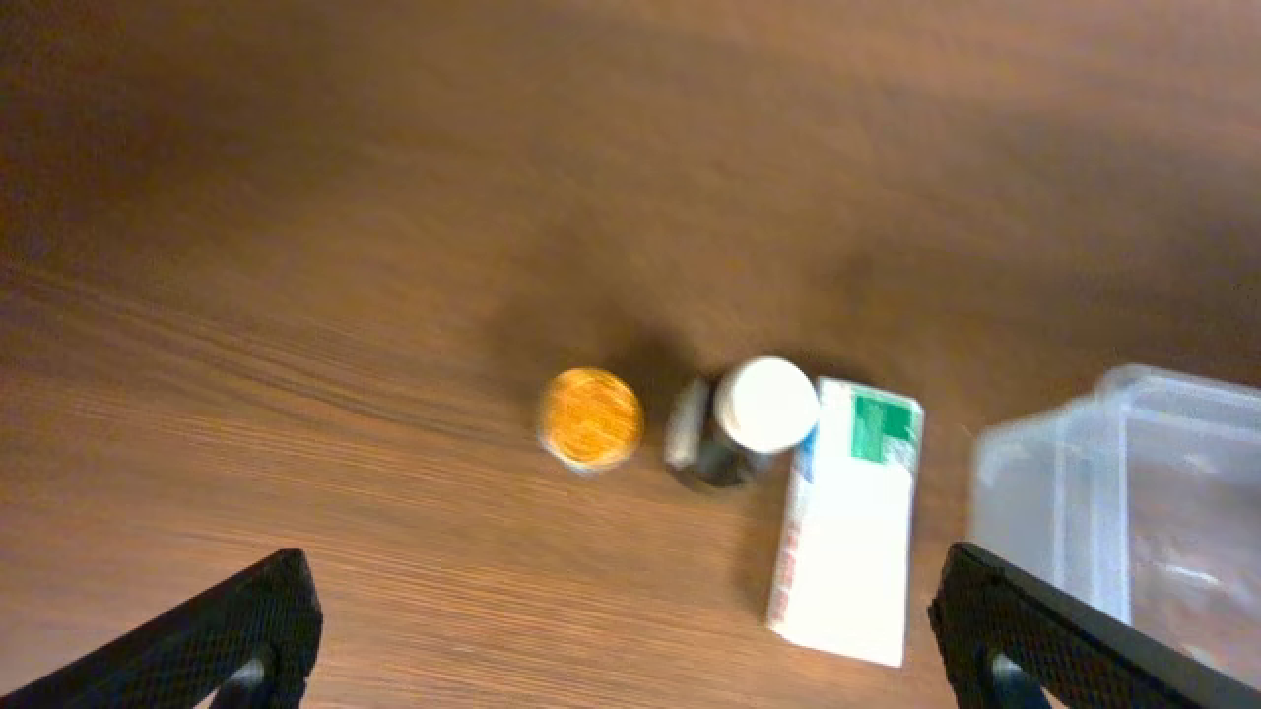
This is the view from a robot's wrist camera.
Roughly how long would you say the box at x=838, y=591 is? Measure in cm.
roughly 11.9 cm
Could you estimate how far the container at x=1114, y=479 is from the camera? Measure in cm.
roughly 23.7 cm
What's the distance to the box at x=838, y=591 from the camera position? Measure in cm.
roughly 28.4 cm
